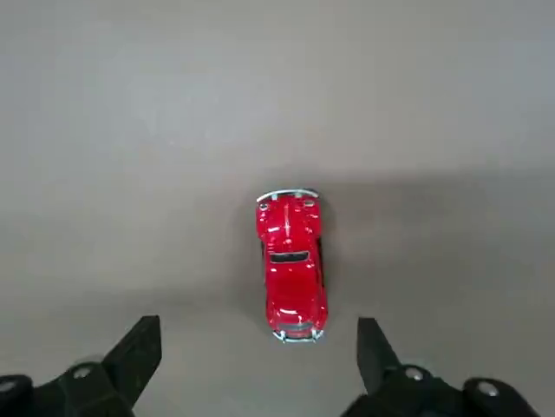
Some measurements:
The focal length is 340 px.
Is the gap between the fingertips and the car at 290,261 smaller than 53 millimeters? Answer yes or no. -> no
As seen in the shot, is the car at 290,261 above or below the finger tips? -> above
